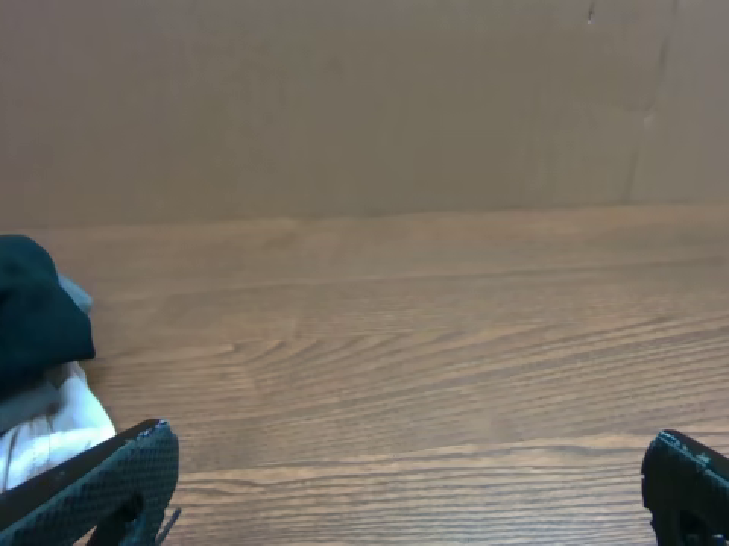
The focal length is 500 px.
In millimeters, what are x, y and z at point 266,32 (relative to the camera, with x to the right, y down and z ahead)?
(-98, -244, 510)

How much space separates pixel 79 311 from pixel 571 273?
40.8 cm

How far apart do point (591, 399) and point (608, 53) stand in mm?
406

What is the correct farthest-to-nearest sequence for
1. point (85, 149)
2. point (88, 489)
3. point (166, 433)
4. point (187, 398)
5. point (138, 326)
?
point (85, 149)
point (138, 326)
point (187, 398)
point (166, 433)
point (88, 489)

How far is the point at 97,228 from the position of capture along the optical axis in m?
0.614

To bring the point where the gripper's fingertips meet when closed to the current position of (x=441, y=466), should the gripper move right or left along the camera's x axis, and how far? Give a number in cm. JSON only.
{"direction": "right", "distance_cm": 3.7}

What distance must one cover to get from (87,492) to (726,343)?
44.4 centimetres

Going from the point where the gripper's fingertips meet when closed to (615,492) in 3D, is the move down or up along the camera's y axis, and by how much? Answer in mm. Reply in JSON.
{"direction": "down", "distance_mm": 91}

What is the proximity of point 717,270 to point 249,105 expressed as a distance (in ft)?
1.707

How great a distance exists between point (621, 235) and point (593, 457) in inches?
13.23

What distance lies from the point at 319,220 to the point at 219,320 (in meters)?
0.215

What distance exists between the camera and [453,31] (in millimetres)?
511

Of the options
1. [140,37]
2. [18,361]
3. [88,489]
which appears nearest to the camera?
[88,489]

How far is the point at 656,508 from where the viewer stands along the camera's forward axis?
0.086 metres

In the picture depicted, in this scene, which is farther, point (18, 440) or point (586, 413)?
point (586, 413)

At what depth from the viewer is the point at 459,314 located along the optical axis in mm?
423

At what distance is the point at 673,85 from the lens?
0.544 meters

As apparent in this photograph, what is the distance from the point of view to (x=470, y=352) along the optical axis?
377 millimetres

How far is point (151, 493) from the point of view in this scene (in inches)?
3.57

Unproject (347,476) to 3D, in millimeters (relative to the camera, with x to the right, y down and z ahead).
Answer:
(-9, 118, 287)

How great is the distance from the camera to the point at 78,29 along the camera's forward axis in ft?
1.663

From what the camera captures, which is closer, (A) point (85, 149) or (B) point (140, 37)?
(B) point (140, 37)

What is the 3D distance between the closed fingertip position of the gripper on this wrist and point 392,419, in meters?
0.237

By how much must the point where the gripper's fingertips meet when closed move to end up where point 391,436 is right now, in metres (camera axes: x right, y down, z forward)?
(0.008, 0.069, 0.217)

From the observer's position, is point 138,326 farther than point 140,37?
No

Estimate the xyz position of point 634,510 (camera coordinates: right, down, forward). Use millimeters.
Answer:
(147, 130, 254)

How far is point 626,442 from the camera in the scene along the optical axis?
29.3 cm
